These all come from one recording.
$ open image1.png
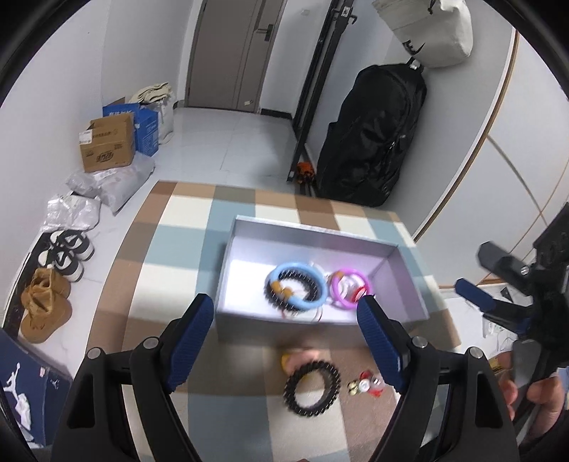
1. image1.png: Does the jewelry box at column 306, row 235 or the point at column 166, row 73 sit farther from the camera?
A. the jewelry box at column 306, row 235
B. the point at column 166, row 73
B. the point at column 166, row 73
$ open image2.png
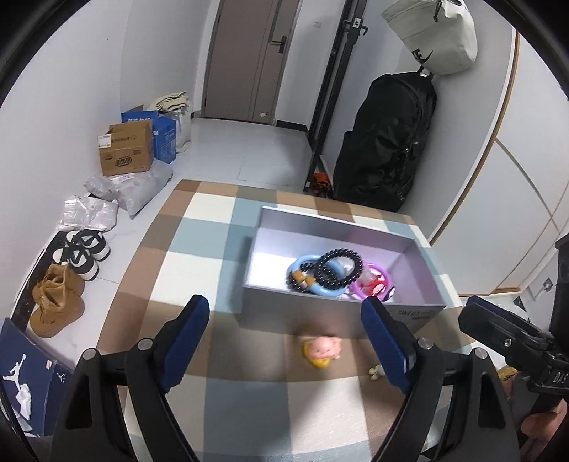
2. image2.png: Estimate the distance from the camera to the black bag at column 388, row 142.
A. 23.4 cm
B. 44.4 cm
B. 44.4 cm
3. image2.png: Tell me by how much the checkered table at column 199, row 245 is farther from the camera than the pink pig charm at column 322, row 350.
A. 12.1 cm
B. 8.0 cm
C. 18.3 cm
B. 8.0 cm
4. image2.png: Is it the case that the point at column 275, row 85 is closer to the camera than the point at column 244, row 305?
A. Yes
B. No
B. No
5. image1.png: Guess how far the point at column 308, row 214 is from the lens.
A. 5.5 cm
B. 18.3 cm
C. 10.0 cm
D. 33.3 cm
D. 33.3 cm
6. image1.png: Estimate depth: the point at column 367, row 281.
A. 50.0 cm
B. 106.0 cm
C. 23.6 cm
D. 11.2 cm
C. 23.6 cm
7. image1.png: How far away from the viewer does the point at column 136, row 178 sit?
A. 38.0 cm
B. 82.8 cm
B. 82.8 cm
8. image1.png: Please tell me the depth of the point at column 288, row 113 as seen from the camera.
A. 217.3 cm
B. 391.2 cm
A. 217.3 cm
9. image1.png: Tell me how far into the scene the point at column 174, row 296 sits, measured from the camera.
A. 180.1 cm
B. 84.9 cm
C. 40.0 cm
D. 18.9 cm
D. 18.9 cm
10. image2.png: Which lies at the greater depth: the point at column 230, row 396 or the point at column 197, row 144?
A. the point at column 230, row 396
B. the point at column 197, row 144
B. the point at column 197, row 144
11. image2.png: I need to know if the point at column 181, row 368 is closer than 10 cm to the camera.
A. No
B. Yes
B. Yes
